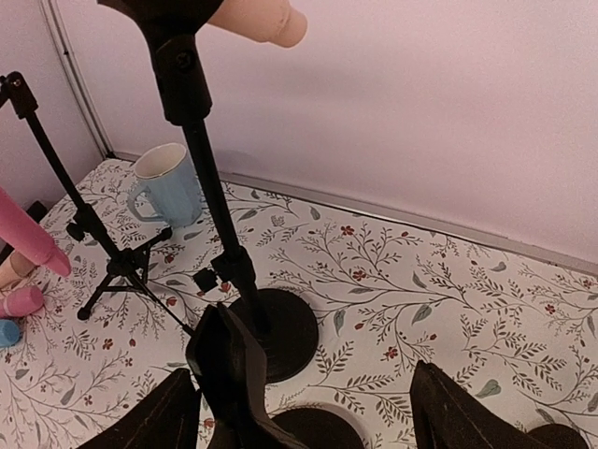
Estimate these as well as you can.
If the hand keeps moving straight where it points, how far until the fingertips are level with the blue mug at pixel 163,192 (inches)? Looks like 12.4 in.
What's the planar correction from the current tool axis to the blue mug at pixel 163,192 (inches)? Aligning the claw with the blue mug at pixel 163,192 in gripper coordinates takes 7.2 in to the left and 1.8 in down.
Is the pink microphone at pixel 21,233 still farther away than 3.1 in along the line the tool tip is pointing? Yes.
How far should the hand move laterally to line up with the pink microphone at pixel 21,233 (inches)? 9.4 in to the left to line up with the pink microphone at pixel 21,233.
